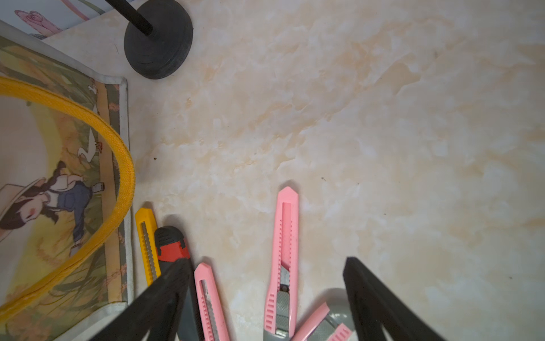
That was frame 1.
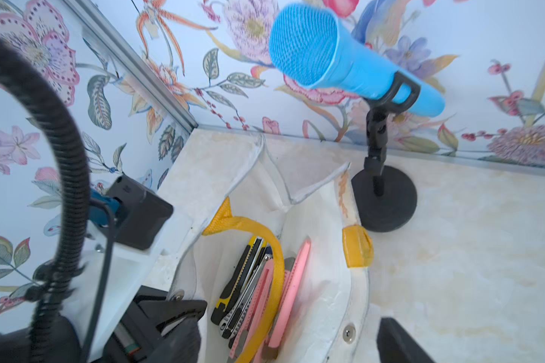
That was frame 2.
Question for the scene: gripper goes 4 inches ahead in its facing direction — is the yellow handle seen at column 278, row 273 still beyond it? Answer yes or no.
yes

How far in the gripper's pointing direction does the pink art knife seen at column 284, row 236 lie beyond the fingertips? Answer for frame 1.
3.7 inches

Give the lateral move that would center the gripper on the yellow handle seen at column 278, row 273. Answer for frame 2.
left: 0.6 inches

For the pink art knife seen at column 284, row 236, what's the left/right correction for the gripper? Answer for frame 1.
right: 0.7 inches

